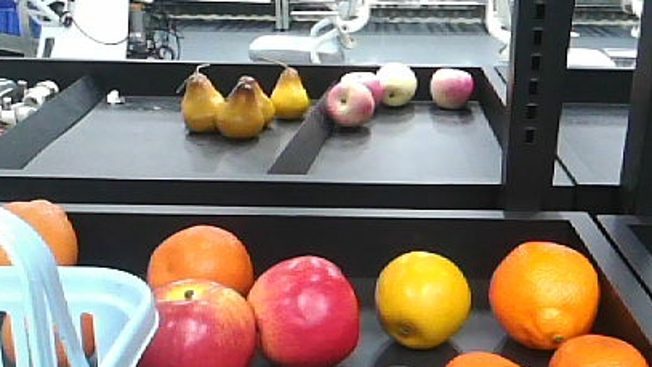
Please give distance of the apple @ (303,300) from the lemon @ (425,297). The distance from the apple @ (303,300) to the lemon @ (425,297) is 0.111 meters.
Does the lemon fit in 0.2 meters of space side to side? Yes.
How far away from the viewer does the apple @ (303,300) sit? The depth of the apple @ (303,300) is 0.623 meters.
distance from camera to the lemon? The lemon has a depth from the camera of 0.676 meters.
